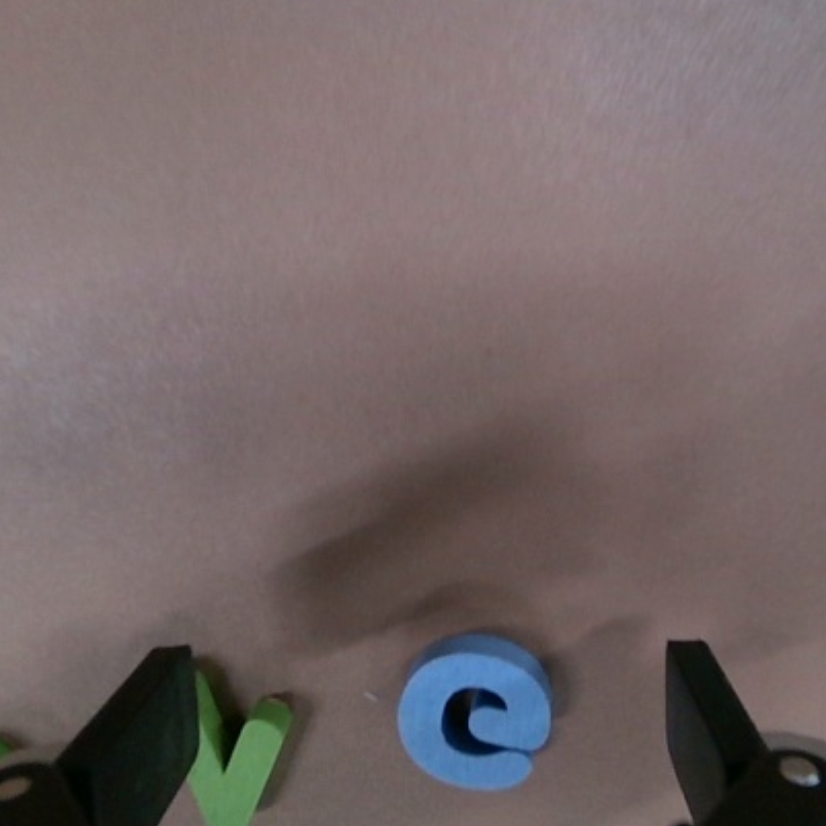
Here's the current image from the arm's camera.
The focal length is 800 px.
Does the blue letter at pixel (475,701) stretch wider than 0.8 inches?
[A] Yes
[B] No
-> A
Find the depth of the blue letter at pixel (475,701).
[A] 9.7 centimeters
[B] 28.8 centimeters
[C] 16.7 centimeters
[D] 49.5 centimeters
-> C
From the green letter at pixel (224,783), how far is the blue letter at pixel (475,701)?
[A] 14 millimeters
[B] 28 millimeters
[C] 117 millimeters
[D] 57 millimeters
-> D
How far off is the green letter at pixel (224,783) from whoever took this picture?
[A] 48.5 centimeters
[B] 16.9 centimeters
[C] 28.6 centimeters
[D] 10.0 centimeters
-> B
